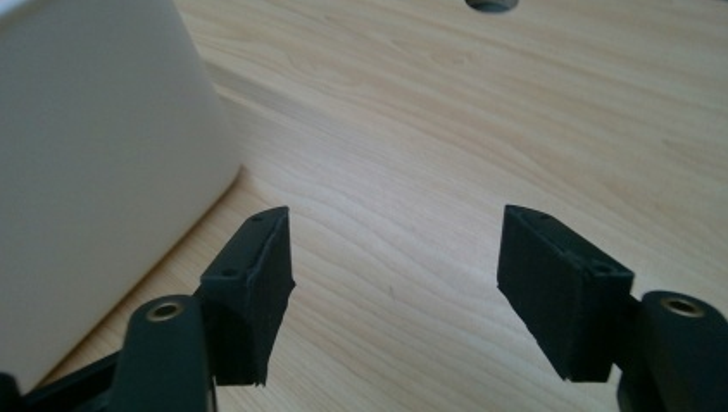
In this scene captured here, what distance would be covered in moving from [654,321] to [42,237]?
20.6 centimetres

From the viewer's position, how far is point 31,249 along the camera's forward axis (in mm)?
155

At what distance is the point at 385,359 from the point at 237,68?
0.270 m

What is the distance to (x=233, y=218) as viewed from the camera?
24.8 centimetres

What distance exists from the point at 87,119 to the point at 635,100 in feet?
1.121

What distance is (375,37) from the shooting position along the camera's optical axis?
337 millimetres

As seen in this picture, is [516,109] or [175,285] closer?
[175,285]

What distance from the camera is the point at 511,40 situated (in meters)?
0.322

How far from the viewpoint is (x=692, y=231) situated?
0.724 feet

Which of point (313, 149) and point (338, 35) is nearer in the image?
point (313, 149)

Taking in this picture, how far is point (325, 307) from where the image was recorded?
0.699 ft

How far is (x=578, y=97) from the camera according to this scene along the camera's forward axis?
283mm

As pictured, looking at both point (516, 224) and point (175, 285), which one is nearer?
point (516, 224)

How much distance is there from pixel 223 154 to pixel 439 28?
8.97 inches

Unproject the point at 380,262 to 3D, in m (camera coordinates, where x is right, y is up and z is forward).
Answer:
(0.010, -0.034, 0.225)

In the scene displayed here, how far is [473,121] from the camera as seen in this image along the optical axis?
10.92 inches

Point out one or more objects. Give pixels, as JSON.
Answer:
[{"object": "round grey grommet", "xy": [492, 4]}]

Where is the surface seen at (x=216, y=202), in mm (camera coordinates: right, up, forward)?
(-100, 2, 255)
